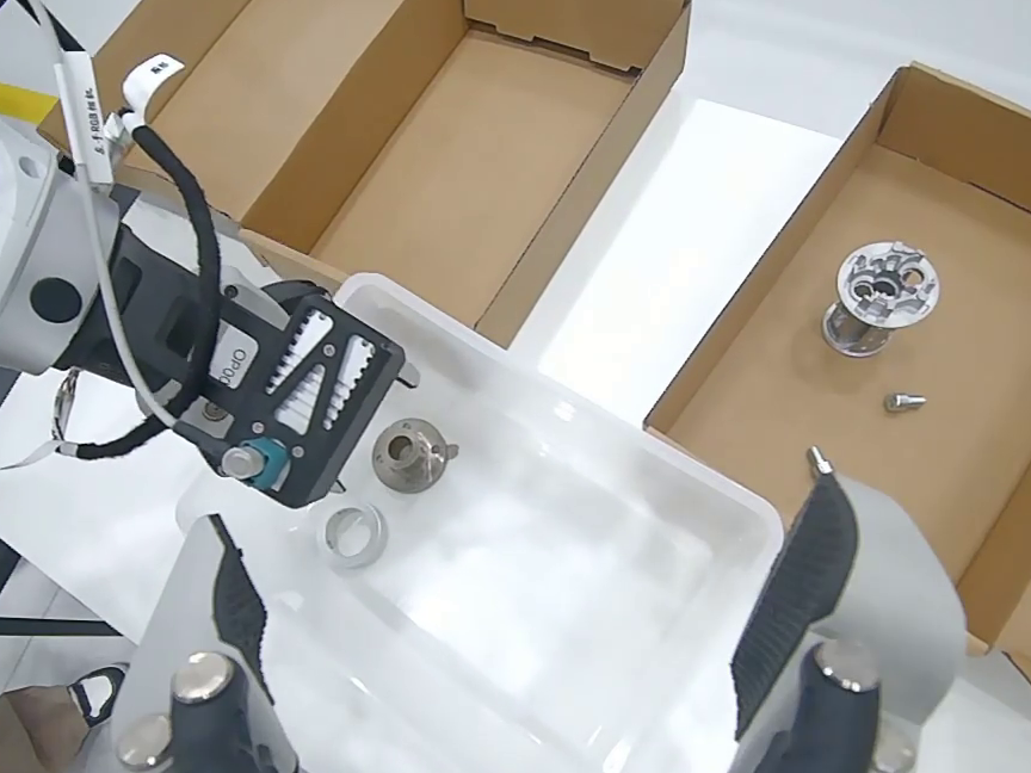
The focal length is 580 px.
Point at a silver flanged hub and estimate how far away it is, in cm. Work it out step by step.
Position in the image: (886, 285)
Opposite edges: (847, 257), (898, 328)
Size in the image = √((898 - 847)² + (328 - 257)²) = 87 px
True size ≈ 5.3 cm
Distance = focal length · true size / size in the image = 580 · 5.3 / 87 = 35.3 cm
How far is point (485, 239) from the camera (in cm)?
45.0
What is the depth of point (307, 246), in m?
0.474
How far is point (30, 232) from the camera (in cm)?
17.6
